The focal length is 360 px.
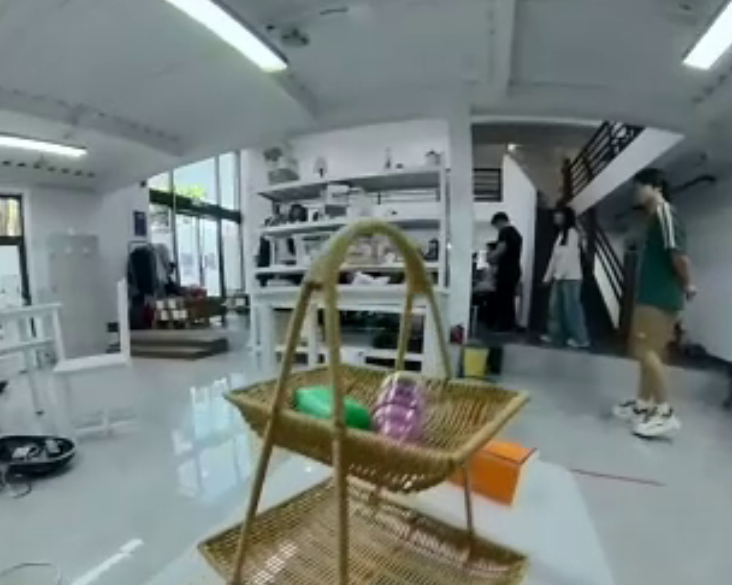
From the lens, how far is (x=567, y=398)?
277.4cm

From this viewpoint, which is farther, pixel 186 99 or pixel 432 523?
pixel 186 99

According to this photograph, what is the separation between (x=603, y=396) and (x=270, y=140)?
4.316 m

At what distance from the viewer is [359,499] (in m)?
0.389

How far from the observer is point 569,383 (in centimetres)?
335.9

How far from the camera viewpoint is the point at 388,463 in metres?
0.176

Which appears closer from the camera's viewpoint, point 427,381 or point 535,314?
point 427,381

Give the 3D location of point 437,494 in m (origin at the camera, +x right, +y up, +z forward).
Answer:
(0.117, -0.288, 0.487)

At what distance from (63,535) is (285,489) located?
0.941 meters

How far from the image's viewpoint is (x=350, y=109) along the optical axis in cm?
397.1

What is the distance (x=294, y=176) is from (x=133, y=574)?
3.933 m

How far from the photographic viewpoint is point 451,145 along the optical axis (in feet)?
12.349

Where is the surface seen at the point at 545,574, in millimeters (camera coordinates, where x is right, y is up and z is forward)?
(221, -289, 318)

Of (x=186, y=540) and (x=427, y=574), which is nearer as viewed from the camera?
(x=427, y=574)

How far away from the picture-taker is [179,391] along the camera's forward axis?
2.502 meters

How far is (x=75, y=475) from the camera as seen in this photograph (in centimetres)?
107.1

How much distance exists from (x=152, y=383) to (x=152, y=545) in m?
2.301
